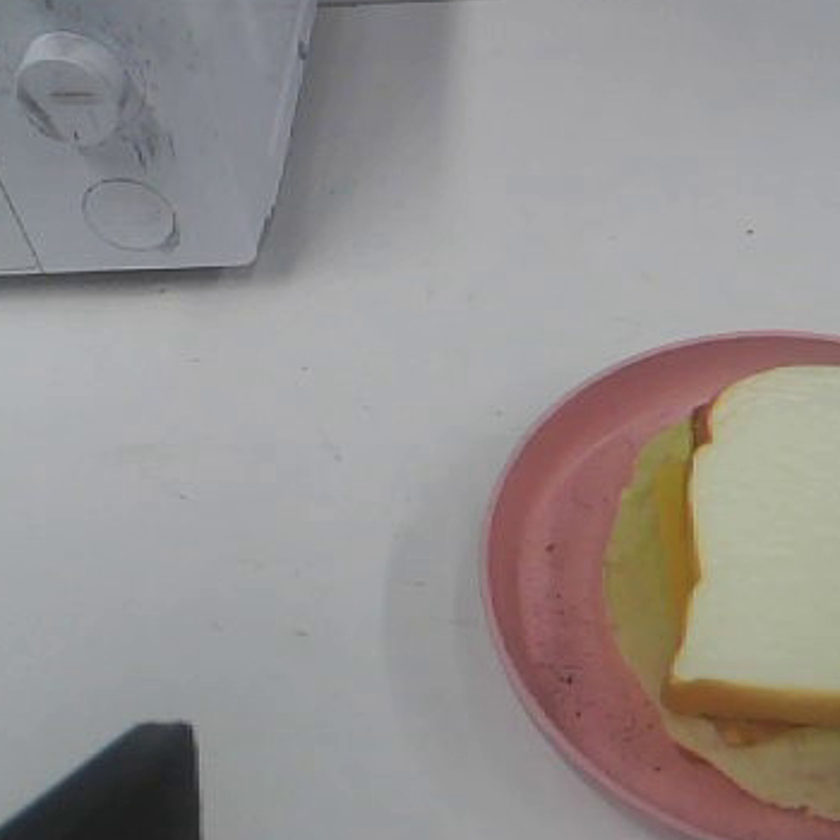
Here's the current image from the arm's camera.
> To group a napkin with the pink plate at (x=570, y=469), which side of the photo, left or right, should it be placed on?
Right.
> Sweeping left in the camera image, does the gripper travel away from or toward the round button at (x=126, y=214)?
Toward.
